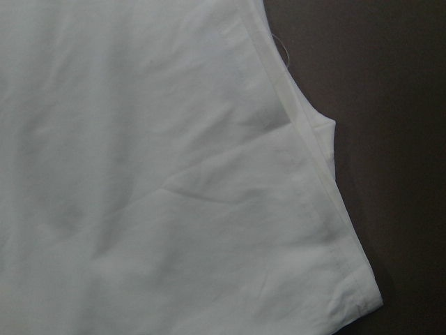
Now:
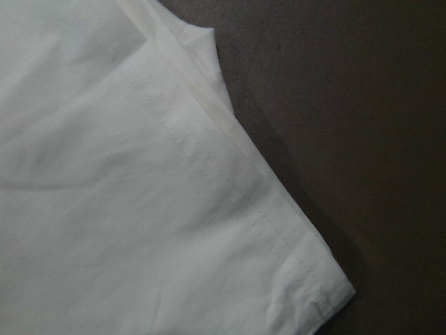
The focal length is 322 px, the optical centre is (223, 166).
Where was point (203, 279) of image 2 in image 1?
[293, 276]
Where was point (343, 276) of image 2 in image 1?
[379, 294]
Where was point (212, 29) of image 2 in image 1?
[334, 122]
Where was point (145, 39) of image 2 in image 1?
[290, 121]
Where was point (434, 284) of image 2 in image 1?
[433, 312]
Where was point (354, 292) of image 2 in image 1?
[382, 304]
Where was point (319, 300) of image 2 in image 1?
[361, 304]
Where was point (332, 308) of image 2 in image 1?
[367, 310]
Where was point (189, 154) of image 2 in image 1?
[301, 200]
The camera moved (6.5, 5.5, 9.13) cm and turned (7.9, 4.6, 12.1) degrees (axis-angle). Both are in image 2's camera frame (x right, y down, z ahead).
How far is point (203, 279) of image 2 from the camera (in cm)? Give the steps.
In image 1: (293, 276)
Lens distortion: small
With the camera's turn undone = (293, 276) rotated by (-7.9, -4.6, -12.1) degrees = (297, 310)
Parallax in x = 297 - 203 = 94 px
Pixels from centre = 297 - 223 = 74 px
Depth = (focal length × move right - pixels from centre × move ahead) / parallax = (322 × 6.5 - 74 × 9.13) / 94 = (2093 - 675.62) / 94 = 1417.38 / 94 = 15.1 cm
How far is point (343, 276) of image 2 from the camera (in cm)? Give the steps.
In image 1: (379, 294)
Lens distortion: small
With the camera's turn undone = (379, 294) rotated by (-7.9, -4.6, -12.1) degrees = (384, 307)
Parallax in x = 384 - 343 = 41 px
Pixels from centre = 384 - 223 = 161 px
Depth = (focal length × move right - pixels from centre × move ahead) / parallax = (322 × 6.5 - 161 × 9.13) / 41 = (2093 - 1469.93) / 41 = 623.07 / 41 = 15.2 cm
